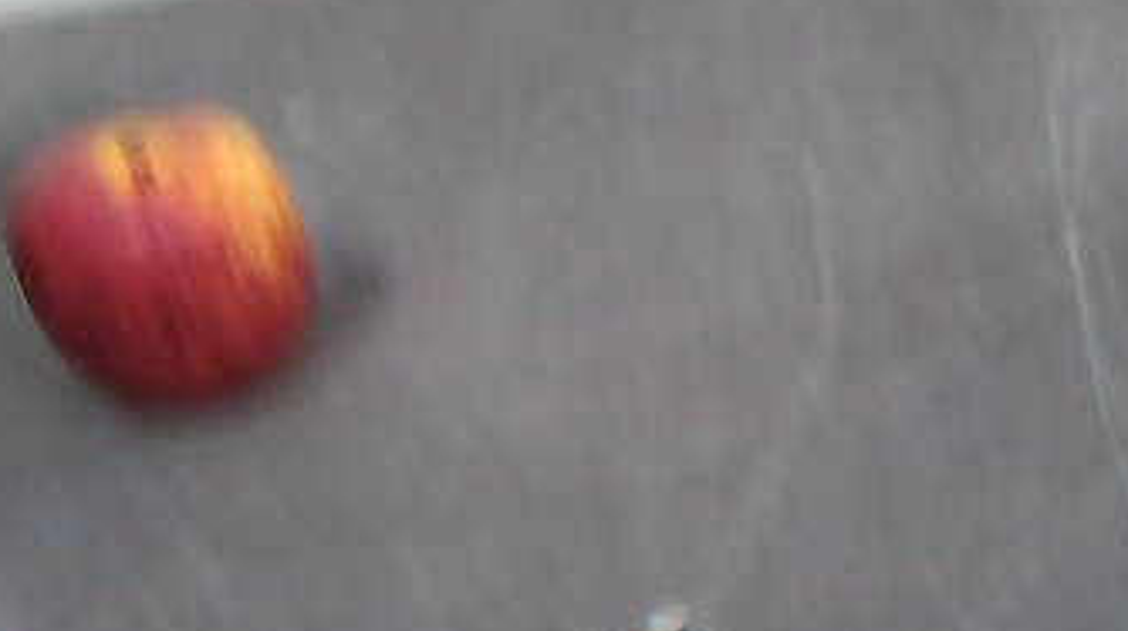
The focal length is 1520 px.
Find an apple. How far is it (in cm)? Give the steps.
Pixel: (163, 244)
Endpoints: (32, 304), (301, 214)
Size in pixels = sqrt((301 - 32)^2 + (304 - 214)^2) = 284 px
Physical size: about 7.3 cm
Distance = focal length * physical size / size in pixels = 1520 * 7.3 / 284 = 39.1 cm
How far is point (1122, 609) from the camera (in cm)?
31.5
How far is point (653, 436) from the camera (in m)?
0.388
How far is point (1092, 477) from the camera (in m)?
0.352
